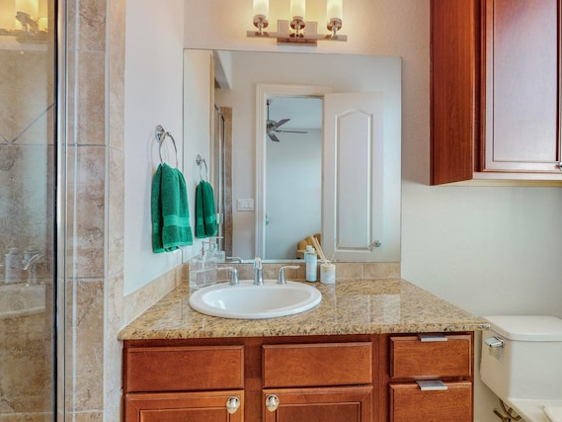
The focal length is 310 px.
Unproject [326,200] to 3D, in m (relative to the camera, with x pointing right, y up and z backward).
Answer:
(0.23, 0.06, -1.55)

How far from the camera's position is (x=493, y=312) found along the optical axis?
5.16ft

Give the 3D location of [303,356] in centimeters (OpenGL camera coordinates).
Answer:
(7, -45, -94)

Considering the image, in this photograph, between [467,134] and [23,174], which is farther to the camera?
[467,134]

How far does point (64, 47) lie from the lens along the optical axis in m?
0.88

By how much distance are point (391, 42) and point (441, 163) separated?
0.68m

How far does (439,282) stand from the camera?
1.57 m

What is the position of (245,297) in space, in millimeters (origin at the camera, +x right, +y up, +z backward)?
(-151, -374, -1329)

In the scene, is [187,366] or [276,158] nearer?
[187,366]

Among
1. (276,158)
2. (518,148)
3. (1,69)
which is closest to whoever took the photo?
(1,69)

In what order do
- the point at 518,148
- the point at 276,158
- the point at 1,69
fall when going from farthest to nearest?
the point at 276,158
the point at 518,148
the point at 1,69

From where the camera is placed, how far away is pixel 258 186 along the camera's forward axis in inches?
61.4

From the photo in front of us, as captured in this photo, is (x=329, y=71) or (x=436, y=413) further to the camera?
(x=329, y=71)

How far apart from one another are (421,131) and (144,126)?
130cm

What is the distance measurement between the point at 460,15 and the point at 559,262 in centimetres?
135

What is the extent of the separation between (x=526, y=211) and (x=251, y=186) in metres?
1.45

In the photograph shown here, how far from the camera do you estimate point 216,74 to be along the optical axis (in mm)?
1557

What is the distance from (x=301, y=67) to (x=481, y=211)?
3.90 ft

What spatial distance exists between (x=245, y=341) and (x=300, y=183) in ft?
2.73

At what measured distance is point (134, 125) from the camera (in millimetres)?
1030

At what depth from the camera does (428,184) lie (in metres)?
1.57

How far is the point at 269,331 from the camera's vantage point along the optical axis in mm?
921

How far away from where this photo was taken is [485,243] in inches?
61.7
